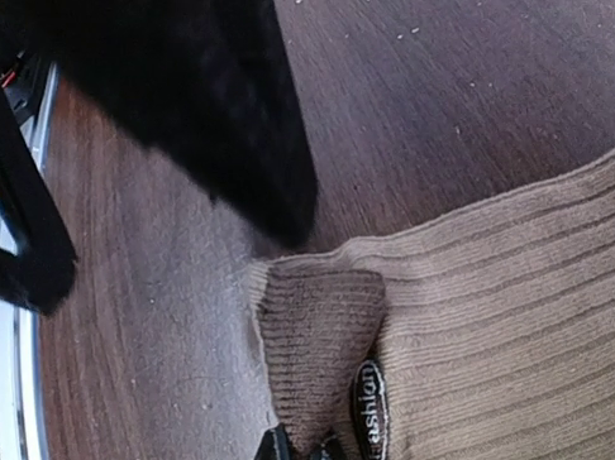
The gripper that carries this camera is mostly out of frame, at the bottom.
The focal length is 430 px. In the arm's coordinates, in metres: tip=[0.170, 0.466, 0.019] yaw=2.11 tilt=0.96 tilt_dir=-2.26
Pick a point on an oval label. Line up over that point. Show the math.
Oval label: at (368, 397)
Going straight down, the gripper lands at: (313, 445)
Gap right in the image ≈ 0.017 m
Gap up in the image ≈ 0.012 m
Image right, in the arm's axes = (cos(yaw), sin(yaw)) = (cos(2.11), sin(2.11)) = (-0.513, 0.858)
Image up, in the arm's axes = (-sin(yaw), cos(yaw)) = (-0.858, -0.513)
Move = gap right * image right + gap up * image up = 0.017 * (-0.513, 0.858) + 0.012 * (-0.858, -0.513) = (-0.019, 0.008) m
Goal = tip + move = (0.170, 0.466) + (-0.019, 0.008) = (0.151, 0.474) m
Length of the move = sqrt((-0.019)^2 + 0.008^2) = 0.021 m
Lined up to begin with (within 0.02 m)? 0.021 >= 0.02, so no
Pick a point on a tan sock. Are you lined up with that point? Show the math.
Tan sock: at (534, 345)
Going straight down, the gripper lands at: (313, 445)
Gap right in the image ≈ 0.056 m
Gap up in the image ≈ 0.019 m
Image right, in the arm's axes = (cos(yaw), sin(yaw)) = (cos(2.11), sin(2.11)) = (-0.513, 0.858)
Image up, in the arm's axes = (-sin(yaw), cos(yaw)) = (-0.858, -0.513)
Move = gap right * image right + gap up * image up = 0.056 * (-0.513, 0.858) + 0.019 * (-0.858, -0.513) = (-0.045, 0.038) m
Goal = tip + move = (0.170, 0.466) + (-0.045, 0.038) = (0.125, 0.504) m
Length of the move = sqrt((-0.045)^2 + 0.038^2) = 0.059 m
Lined up (within 0.02 m)? 0.059 >= 0.02, so no
